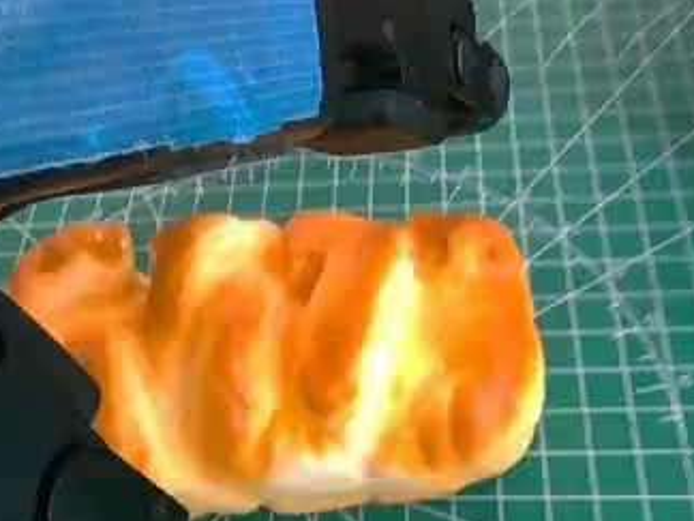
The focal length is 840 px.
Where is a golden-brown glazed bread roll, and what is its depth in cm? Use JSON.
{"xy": [320, 363], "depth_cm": 15.1}
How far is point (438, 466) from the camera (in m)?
0.153
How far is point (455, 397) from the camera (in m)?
0.150
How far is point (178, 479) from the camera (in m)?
0.160
